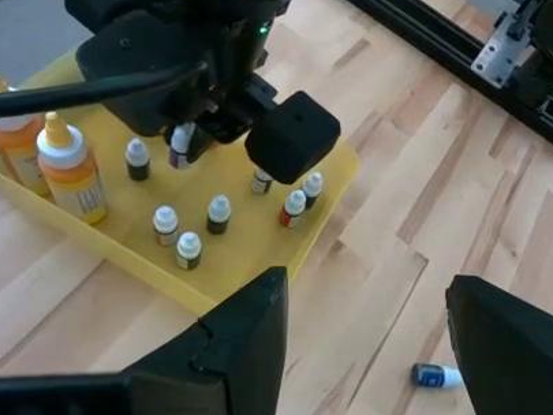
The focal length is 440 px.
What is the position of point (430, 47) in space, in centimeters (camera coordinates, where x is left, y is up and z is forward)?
(-21.1, 22.0, 58.3)

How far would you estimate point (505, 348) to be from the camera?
73 mm

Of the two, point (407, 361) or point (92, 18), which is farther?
point (407, 361)

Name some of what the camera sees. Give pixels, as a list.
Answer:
- yellow tray [234,279]

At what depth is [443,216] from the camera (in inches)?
18.19

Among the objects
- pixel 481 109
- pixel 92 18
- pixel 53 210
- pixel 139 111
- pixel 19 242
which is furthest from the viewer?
pixel 481 109

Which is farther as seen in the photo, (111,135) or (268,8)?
(111,135)

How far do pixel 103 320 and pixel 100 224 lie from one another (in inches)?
3.18

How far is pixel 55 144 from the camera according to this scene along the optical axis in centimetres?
30.1

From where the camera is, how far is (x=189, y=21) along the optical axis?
0.238 metres

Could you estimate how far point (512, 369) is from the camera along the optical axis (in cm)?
7.1

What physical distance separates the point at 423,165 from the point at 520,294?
0.569 feet

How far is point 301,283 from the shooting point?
394 millimetres

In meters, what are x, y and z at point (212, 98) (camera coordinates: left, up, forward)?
(0.037, 0.064, 0.271)

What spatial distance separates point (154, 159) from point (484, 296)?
1.252 ft

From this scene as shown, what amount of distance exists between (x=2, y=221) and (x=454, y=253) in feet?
1.329

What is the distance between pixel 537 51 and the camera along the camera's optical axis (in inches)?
20.59

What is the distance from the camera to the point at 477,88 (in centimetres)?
57.5
